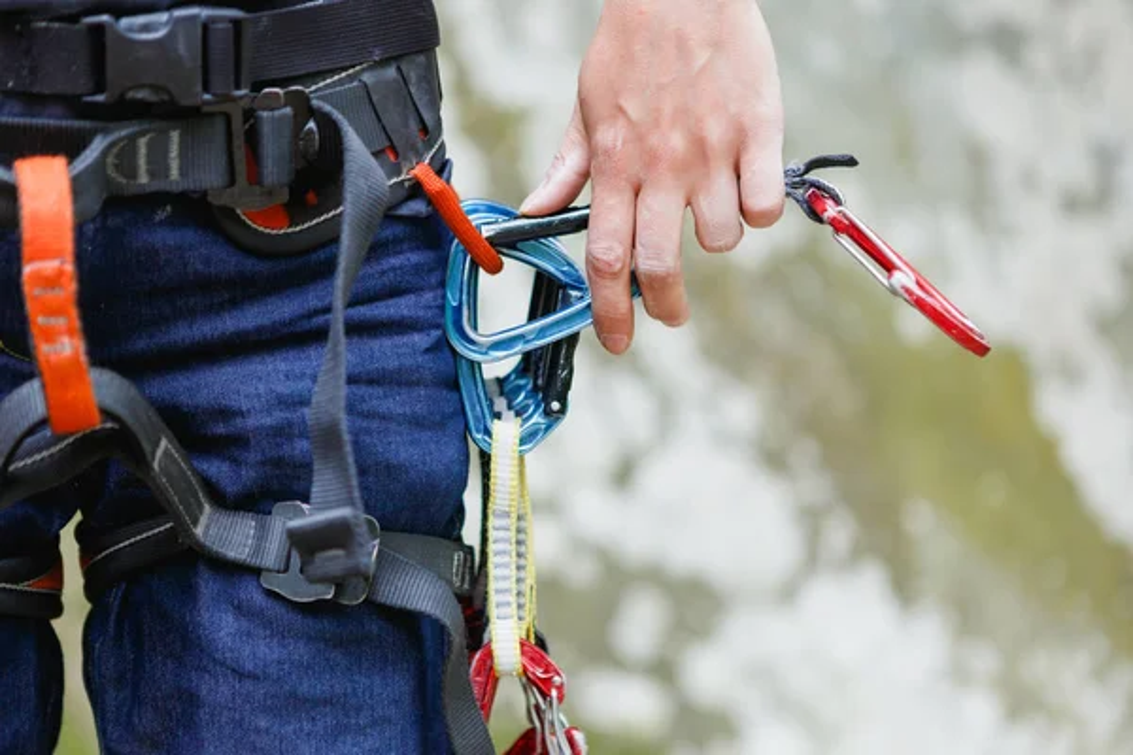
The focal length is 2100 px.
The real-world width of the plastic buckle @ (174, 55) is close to 3.7cm.
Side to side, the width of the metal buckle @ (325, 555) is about 4.6cm.
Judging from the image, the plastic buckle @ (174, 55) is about 5.8cm long.
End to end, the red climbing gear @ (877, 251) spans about 11.8cm.
